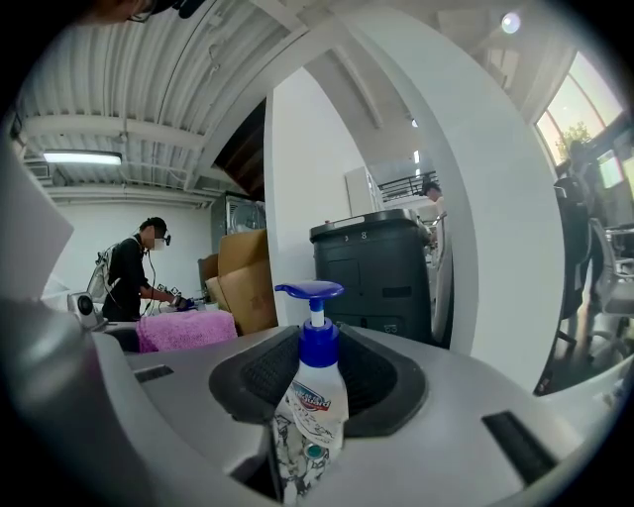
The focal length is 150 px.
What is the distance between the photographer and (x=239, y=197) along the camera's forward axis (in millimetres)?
1494

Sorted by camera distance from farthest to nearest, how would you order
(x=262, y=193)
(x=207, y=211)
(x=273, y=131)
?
(x=207, y=211), (x=262, y=193), (x=273, y=131)

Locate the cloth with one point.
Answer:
(187, 330)

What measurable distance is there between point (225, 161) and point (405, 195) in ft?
16.471

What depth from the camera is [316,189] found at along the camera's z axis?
1.159 m

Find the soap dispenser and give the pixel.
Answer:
(314, 395)

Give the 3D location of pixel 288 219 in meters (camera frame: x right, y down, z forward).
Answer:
(-0.173, -0.201, 0.879)

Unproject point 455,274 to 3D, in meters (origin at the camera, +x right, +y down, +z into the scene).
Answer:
(0.418, 0.067, 0.359)

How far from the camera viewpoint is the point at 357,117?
3.816 meters

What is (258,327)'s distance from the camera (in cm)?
85.3

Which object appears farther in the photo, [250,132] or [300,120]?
[250,132]

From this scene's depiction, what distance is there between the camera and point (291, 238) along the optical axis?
881 mm

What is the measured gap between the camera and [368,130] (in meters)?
4.189

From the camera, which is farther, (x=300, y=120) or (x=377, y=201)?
(x=377, y=201)

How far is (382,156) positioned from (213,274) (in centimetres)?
599.6

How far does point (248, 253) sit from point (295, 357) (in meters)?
0.848

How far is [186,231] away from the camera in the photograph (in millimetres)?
2410

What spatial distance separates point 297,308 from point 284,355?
2.667 feet

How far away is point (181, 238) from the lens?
232.5cm
